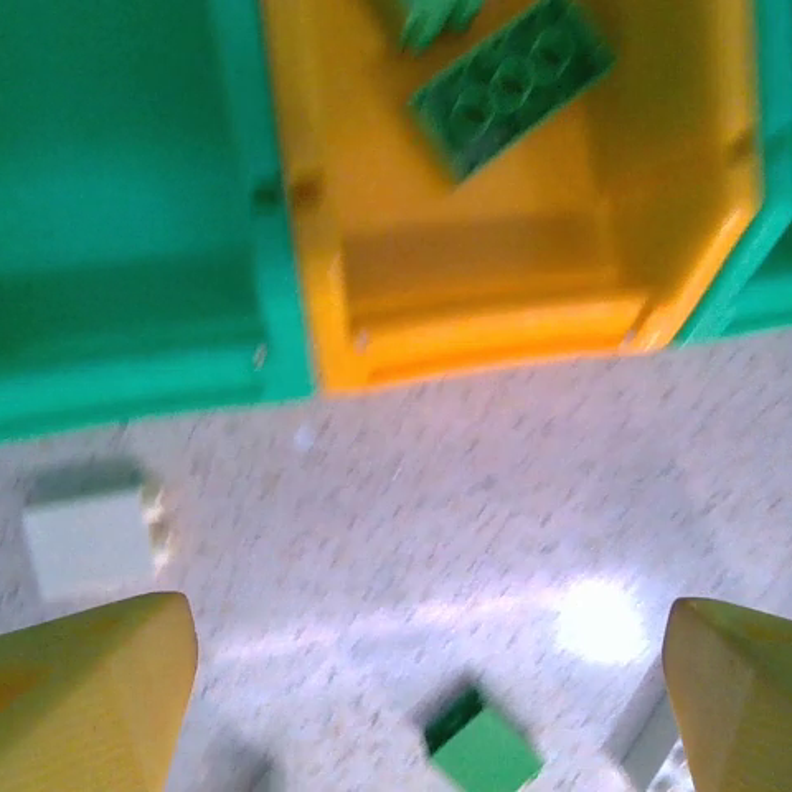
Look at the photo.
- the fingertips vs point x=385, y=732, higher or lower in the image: Higher.
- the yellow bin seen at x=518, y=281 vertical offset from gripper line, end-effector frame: 0.1 inches up.
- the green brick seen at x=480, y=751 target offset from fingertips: 0.8 inches to the right, 6.5 inches down, 3.6 inches forward.
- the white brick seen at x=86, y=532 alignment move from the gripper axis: 4.5 inches to the left, 2.6 inches down.
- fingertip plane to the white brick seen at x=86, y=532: 4.0 inches.
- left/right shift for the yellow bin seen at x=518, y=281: 1.3 inches to the right.
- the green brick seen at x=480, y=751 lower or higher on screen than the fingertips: Lower.
